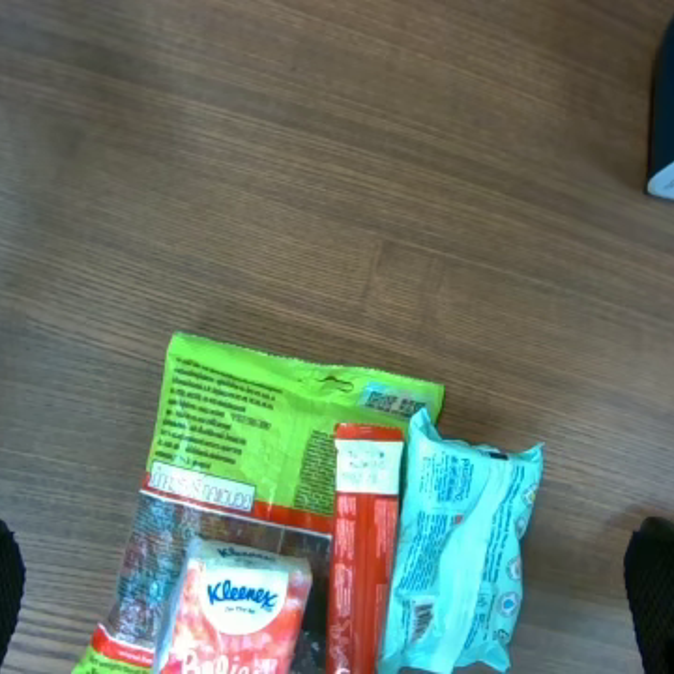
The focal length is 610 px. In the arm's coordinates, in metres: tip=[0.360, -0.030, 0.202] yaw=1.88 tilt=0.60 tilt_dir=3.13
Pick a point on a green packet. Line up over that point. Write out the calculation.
Green packet: at (253, 405)
Where the gripper would land: (235, 455)
Error right in the picture ≈ 0.008 m
Error up in the picture ≈ 0.023 m
Picture right, in the arm's axes = (cos(yaw), sin(yaw)) = (cos(1.88), sin(1.88)) = (-0.304, 0.953)
Picture up, in the arm's axes = (-sin(yaw), cos(yaw)) = (-0.953, -0.304)
Move = error right × picture right + error up × picture up = 0.008 × (-0.304, 0.953) + 0.023 × (-0.953, -0.304) = (-0.024, 0.001) m
Target = tip + move = (0.360, -0.030) + (-0.024, 0.001) = (0.336, -0.029) m
Length of the move = √((-0.024)² + 0.001²) = 0.024 m
Lined up already (within 0.02 m)? 0.024 ≥ 0.02, so no
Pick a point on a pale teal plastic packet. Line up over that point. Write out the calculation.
Pale teal plastic packet: at (468, 483)
Where the gripper would land: (235, 455)
Error right in the picture ≈ 0.109 m
Error up in the picture ≈ -0.013 m
Picture right, in the arm's axes = (cos(yaw), sin(yaw)) = (cos(1.88), sin(1.88)) = (-0.304, 0.953)
Picture up, in the arm's axes = (-sin(yaw), cos(yaw)) = (-0.953, -0.304)
Move = error right × picture right + error up × picture up = 0.109 × (-0.304, 0.953) + (-0.013) × (-0.953, -0.304) = (-0.021, 0.108) m
Target = tip + move = (0.360, -0.030) + (-0.021, 0.108) = (0.339, 0.078) m
Length of the move = √((-0.021)² + 0.108²) = 0.110 m
Lined up already (within 0.02 m)? 0.110 ≥ 0.02, so no
